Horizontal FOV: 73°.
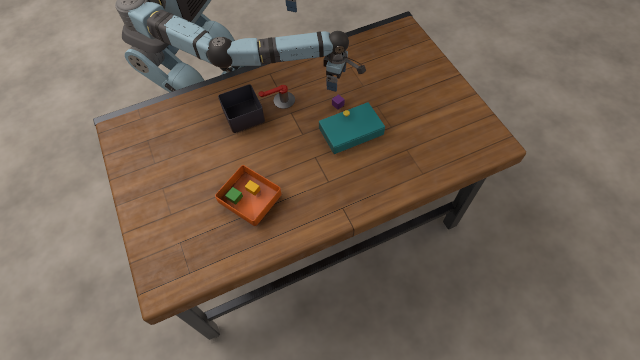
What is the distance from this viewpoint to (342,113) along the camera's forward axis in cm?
170.4

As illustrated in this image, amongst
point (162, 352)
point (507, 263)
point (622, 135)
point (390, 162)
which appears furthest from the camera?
point (622, 135)

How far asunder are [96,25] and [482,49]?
283.6cm

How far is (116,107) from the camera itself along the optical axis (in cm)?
284.6

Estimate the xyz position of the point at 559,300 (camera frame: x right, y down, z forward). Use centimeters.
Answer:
(119.5, 60.1, 216.0)

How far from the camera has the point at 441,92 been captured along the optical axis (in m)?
1.812

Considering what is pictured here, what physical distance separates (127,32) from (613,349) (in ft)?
8.858

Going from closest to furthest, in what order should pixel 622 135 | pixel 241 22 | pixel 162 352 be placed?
pixel 162 352 → pixel 622 135 → pixel 241 22

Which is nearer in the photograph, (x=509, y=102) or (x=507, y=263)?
(x=507, y=263)

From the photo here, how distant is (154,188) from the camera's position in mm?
1611

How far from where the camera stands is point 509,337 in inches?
81.80

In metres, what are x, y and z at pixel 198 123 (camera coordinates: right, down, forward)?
(-0.493, -0.229, 1.758)

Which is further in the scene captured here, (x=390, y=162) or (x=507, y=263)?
(x=507, y=263)

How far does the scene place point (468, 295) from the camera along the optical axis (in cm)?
218.2

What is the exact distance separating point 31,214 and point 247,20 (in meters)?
1.935

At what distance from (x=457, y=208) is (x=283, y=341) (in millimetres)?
1075

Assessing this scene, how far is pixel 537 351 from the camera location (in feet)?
6.706

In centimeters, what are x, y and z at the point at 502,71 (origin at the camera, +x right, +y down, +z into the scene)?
(123.5, -73.4, 293.0)

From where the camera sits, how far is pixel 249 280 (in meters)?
1.477

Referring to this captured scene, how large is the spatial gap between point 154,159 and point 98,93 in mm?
1581

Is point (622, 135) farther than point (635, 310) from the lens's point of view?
Yes

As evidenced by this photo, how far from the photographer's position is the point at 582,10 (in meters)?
3.215

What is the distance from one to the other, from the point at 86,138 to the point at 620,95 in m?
3.429
